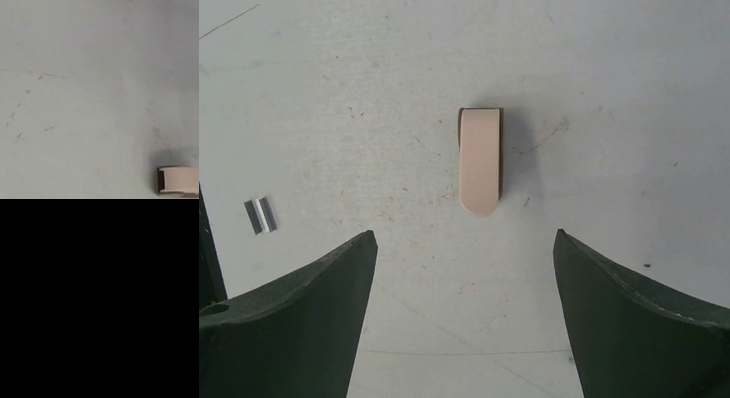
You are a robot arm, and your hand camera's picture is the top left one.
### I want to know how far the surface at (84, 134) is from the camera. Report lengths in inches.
15.2 inches

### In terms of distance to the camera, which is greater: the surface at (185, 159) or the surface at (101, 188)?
The surface at (185, 159)

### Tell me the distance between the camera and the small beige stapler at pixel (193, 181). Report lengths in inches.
16.6 inches

